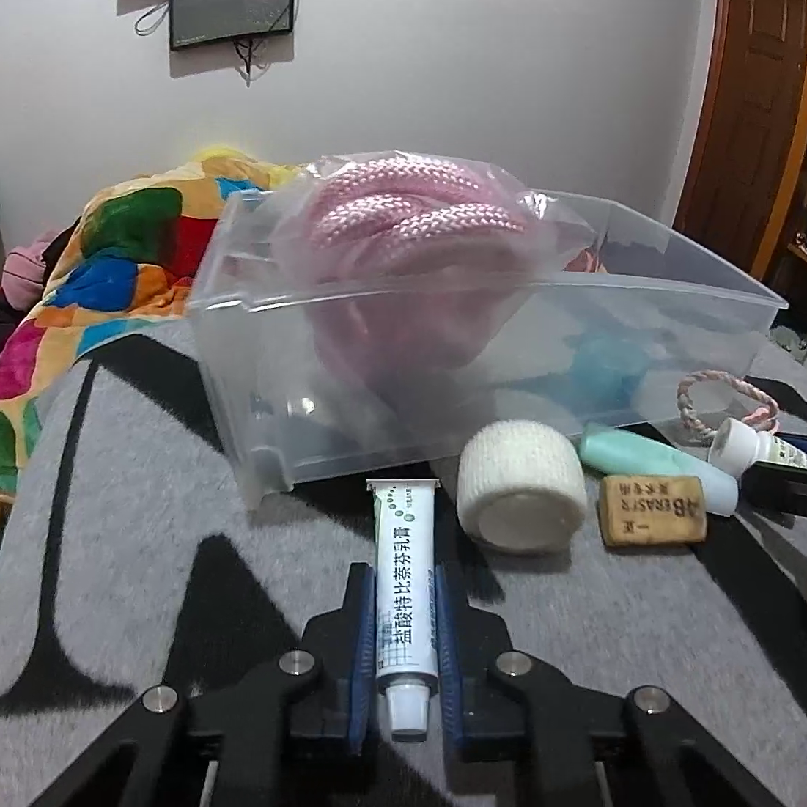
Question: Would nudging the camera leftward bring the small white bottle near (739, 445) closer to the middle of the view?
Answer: no

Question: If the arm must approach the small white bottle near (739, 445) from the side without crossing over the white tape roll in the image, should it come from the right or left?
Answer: right

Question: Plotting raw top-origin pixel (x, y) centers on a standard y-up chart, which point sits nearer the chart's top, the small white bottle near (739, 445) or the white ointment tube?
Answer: the white ointment tube

